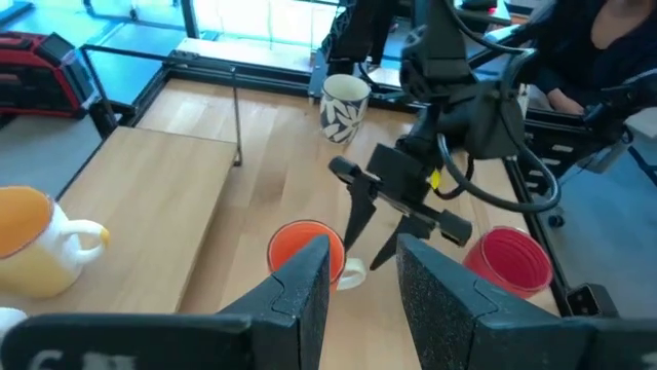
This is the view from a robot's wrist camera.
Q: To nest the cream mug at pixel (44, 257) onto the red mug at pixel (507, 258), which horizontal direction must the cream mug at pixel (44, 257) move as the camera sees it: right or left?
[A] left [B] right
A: B
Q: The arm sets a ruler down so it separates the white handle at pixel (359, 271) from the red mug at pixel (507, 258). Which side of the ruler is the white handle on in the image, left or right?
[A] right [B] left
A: B
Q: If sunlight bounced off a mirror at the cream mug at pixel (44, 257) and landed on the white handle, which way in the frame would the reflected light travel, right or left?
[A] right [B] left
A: A
